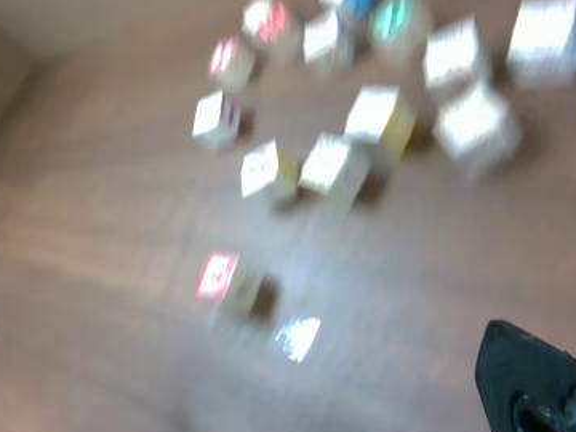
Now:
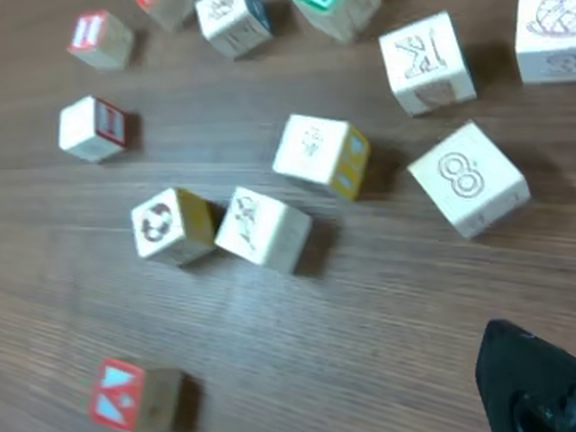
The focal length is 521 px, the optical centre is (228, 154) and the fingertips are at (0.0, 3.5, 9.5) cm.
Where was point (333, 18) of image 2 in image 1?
[396, 45]
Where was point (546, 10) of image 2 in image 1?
[535, 12]
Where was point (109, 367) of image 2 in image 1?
[214, 254]
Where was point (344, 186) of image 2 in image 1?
[393, 144]
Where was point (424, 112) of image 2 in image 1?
[449, 94]
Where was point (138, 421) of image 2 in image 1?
[229, 294]
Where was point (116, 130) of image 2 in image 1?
[234, 119]
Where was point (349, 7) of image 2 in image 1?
[408, 37]
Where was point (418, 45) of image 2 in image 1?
[449, 41]
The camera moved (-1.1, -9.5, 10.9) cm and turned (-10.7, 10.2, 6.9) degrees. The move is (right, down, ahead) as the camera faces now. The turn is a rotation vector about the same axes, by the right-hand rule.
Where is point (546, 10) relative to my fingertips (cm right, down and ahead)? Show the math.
In image 1: (535, 12)
Lens distortion: small
With the camera's turn undone = (535, 12) rotated by (10.7, -10.2, -6.9) degrees = (414, -114)
Disparity in x = 414 − 546 = -132 px
Pixels from centre = 414 − 228 = 186 px
Depth = (focal length × move right − pixels from centre × move ahead) / disparity = (521 × (-1.1) − 186 × 10.9) / (-132) = (-573.1 − 2027.4) / (-132) = -2600.5 / (-132) = 19.7 cm
Right of the camera ≈ 12.2 cm
Down from the camera ≈ -5.5 cm
Offset = (right, down, depth) − fingertips = (12.2, -5.5, 19.7) − (0.0, 3.5, 9.5) = (12.2, -9.0, 10.2) cm
Between the fingers? no
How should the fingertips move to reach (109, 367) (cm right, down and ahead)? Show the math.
In image 1: (214, 254)
Lens distortion: small
With the camera's turn undone = (214, 254) rotated by (10.7, -10.2, -6.9) degrees = (127, 163)
Disparity in y = 163 − 367 = -204 px
Pixels from centre = 163 − 154 = 9 px
Depth = (focal length × move down − pixels from centre × move ahead) / disparity = (521 × (-9.5) − 9 × 10.9) / (-204) = (-4949.5 − 98.1) / (-204) = -5047.6 / (-204) = 24.7 cm
Right of the camera = (x − centre x) × depth / focal length = (109 − 228) × 24.7 / 521 = -5.6 cm
Down from the camera = (y − centre y) × depth / focal length = (367 − 154) × 24.7 / 521 = 10.1 cm
Offset = (right, down, depth) − fingertips = (-5.6, 10.1, 24.7) − (0.0, 3.5, 9.5) = (-5.6, 6.6, 15.2) cm
Between the fingers? no
